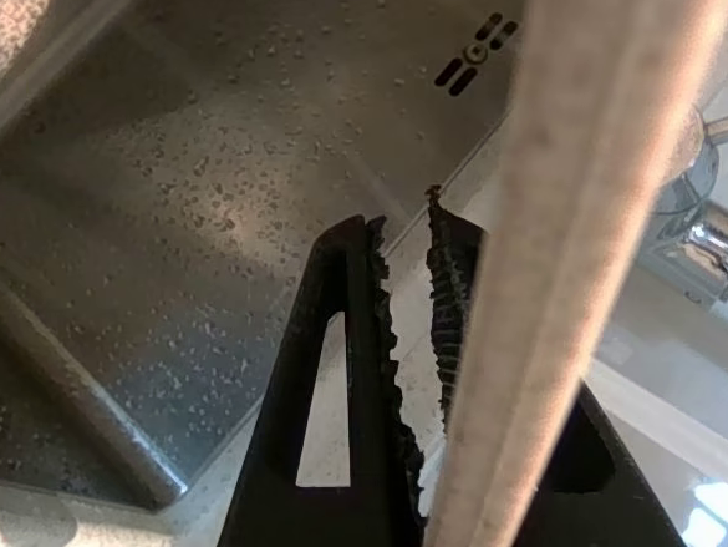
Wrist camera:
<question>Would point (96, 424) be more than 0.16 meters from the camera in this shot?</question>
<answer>Yes</answer>
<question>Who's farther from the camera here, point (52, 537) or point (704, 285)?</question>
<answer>Point (704, 285)</answer>
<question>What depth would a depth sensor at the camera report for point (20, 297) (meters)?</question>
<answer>About 0.369 meters</answer>
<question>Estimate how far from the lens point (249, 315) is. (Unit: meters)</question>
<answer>About 0.360 meters</answer>
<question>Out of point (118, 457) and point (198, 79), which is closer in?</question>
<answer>Point (118, 457)</answer>
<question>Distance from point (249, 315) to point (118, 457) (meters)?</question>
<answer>About 0.083 meters</answer>
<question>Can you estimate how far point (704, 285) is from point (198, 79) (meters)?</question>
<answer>About 0.263 meters</answer>
